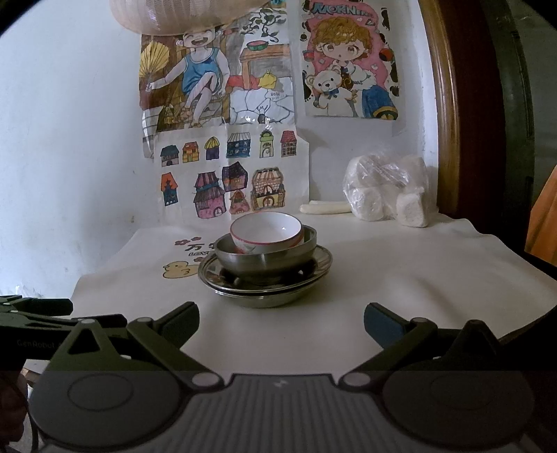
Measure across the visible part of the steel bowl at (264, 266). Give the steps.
Actual size ≈ 10.7 cm
Edge pixels: (218, 260), (314, 249)
Apparent size = sqrt((314 - 218)^2 + (260 - 249)^2) = 97 px
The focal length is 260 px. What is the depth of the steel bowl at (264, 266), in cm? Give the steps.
Depth = focal length * actual size / apparent size = 260 * 10.7 / 97 = 28.7 cm
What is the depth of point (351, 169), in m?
0.534
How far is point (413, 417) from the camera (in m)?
0.039
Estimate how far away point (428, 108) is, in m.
0.545
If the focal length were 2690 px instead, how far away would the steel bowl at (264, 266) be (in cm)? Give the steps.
Depth = focal length * actual size / apparent size = 2690 * 10.7 / 97 = 296.7 cm
